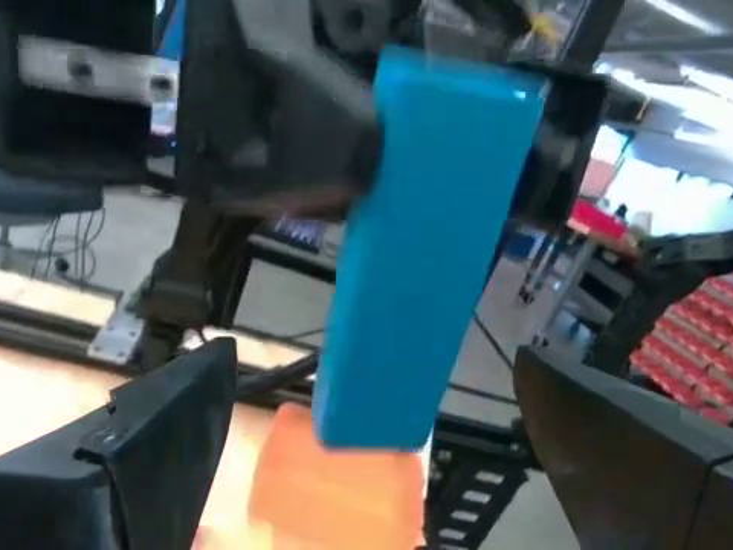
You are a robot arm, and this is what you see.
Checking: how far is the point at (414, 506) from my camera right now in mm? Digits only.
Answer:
557
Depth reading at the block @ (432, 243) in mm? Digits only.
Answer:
88
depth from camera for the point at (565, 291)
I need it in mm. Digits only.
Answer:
4014
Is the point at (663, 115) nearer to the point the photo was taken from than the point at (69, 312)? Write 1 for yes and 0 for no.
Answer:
0
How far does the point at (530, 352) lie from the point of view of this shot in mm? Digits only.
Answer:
110
